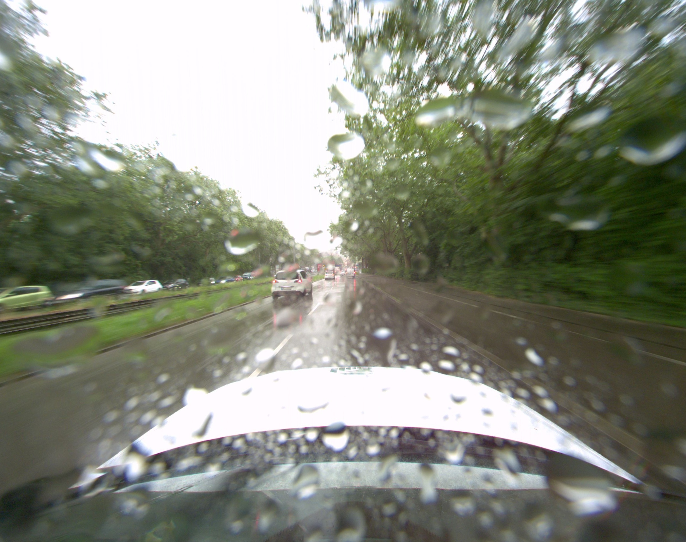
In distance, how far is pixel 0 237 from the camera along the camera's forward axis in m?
20.4

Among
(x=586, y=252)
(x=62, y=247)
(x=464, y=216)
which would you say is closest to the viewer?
(x=586, y=252)

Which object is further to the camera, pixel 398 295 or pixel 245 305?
pixel 398 295

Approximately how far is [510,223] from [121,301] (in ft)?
67.3

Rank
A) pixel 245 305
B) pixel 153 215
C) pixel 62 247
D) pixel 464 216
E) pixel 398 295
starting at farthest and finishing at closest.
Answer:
1. pixel 153 215
2. pixel 62 247
3. pixel 464 216
4. pixel 398 295
5. pixel 245 305

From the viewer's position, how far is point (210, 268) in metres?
52.9

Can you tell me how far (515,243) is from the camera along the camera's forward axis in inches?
401

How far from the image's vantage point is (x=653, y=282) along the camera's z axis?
558 cm

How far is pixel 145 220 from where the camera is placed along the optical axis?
36.1 meters

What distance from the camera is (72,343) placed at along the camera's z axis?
4910mm

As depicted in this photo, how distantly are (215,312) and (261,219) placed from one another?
6550 centimetres

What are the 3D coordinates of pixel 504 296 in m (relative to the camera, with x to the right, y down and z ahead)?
(6.37, 1.09, 10.42)

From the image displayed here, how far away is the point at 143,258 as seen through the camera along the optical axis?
119ft

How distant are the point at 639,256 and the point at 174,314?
1222 cm

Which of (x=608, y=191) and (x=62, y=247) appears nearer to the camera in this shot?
(x=608, y=191)

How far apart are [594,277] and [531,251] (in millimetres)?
5331

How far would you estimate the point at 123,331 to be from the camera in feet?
19.4

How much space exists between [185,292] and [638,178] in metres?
26.7

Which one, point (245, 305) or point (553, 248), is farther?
point (245, 305)

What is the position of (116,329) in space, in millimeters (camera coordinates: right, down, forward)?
(-5220, 1344, 5791)

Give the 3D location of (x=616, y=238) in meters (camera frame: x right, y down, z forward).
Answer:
(6.27, -0.71, 5.99)

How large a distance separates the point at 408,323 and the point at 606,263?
5825 mm

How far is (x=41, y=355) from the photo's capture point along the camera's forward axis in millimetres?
4382
